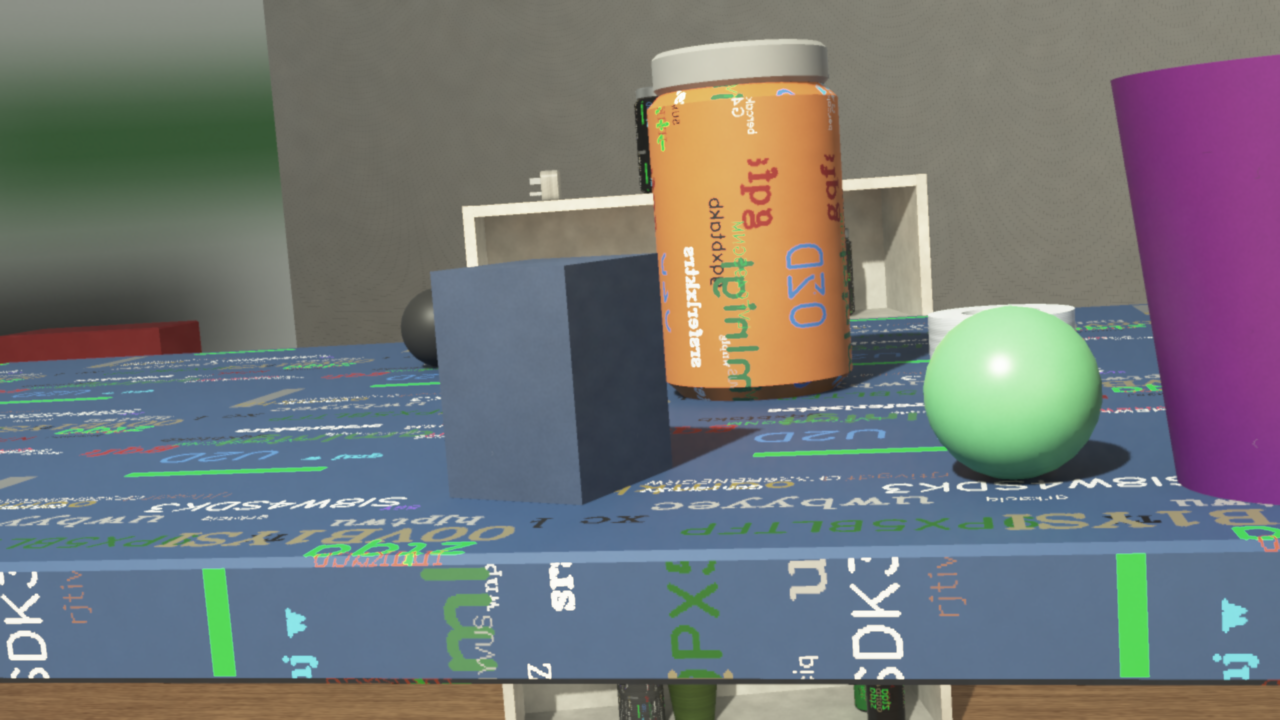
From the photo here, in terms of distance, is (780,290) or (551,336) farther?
(780,290)

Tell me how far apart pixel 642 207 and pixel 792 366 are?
5.174ft

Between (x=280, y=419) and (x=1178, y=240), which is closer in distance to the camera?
(x=1178, y=240)

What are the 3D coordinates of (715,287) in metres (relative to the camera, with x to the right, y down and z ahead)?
(0.027, -0.026, 0.507)

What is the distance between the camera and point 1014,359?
33.0 centimetres

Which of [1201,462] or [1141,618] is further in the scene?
[1201,462]

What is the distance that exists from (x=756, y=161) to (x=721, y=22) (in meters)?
3.55

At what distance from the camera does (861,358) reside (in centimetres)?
61.8

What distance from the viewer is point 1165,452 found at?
1.212ft

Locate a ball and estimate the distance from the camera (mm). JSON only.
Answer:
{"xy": [1013, 392], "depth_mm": 328}

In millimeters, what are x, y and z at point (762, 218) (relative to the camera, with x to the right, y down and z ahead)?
(44, -50, 501)

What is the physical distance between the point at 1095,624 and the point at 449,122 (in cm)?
461.4

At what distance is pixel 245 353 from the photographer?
864 mm

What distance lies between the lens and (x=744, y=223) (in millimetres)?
501

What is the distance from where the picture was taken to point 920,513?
0.32 meters

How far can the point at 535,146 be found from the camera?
4497 mm

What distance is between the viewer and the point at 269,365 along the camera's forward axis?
777mm

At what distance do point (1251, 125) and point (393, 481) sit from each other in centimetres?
24.3
